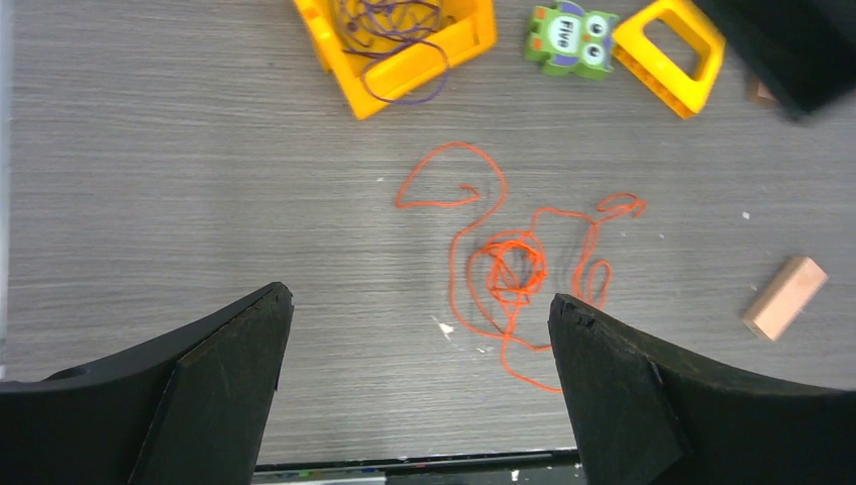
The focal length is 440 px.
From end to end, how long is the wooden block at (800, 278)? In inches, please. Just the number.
3.1
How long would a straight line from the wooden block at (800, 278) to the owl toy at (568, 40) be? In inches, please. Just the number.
10.9
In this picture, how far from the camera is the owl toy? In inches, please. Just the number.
13.4
